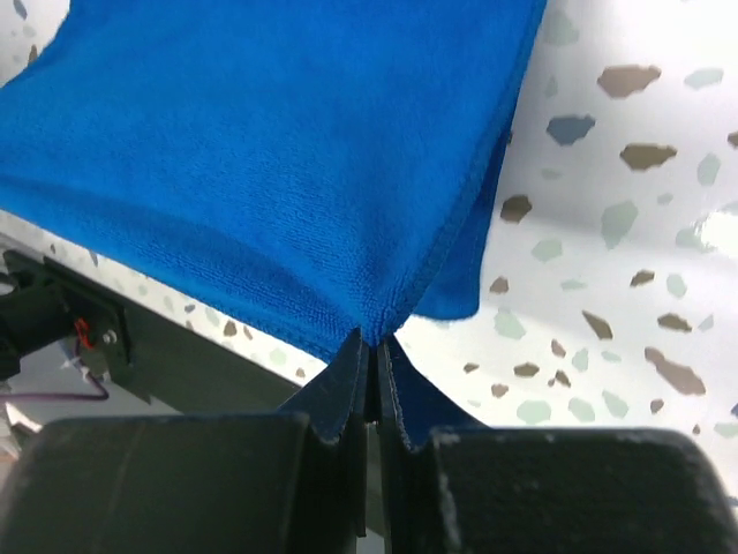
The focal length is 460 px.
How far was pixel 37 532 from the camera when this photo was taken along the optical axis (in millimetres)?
29

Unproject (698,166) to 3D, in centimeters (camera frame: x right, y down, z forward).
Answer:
(12.5, -4.6, 17.5)

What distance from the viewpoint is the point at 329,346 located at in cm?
15.8

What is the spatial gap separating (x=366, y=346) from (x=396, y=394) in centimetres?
3.5

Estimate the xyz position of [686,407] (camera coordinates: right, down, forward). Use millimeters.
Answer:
(148, 59, 214)

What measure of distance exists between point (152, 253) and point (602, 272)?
0.204 m

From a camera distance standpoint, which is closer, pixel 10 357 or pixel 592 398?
pixel 592 398

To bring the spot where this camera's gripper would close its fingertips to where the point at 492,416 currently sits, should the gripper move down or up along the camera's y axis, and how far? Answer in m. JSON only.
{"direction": "down", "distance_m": 0.062}

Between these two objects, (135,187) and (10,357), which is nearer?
(135,187)

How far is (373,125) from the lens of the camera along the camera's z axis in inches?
7.32

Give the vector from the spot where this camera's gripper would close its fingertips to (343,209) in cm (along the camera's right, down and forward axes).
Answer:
(-1.2, -4.6, 2.3)

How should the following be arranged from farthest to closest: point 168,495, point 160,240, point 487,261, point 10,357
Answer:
1. point 10,357
2. point 487,261
3. point 160,240
4. point 168,495

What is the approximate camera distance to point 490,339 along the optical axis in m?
0.252

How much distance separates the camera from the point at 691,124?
17.1 centimetres

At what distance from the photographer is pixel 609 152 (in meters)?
0.188

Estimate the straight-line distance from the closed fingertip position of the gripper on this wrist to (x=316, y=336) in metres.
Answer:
0.024

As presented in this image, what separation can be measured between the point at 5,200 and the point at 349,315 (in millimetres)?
231

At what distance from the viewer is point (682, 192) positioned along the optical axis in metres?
0.181

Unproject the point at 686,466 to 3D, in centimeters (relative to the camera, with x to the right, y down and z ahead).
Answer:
(2.2, 1.3, 3.2)

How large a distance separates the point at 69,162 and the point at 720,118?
0.300 meters

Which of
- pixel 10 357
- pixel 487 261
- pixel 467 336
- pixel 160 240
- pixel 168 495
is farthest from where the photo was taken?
pixel 10 357

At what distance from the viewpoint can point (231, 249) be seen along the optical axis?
0.612 feet

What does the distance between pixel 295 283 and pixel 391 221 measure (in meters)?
0.042

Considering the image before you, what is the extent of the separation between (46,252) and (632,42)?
54.8 cm

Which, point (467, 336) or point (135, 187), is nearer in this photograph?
point (135, 187)

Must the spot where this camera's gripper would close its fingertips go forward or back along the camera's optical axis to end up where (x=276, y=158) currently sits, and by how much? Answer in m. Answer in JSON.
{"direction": "forward", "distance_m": 0.045}

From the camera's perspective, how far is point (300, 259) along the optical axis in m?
0.171
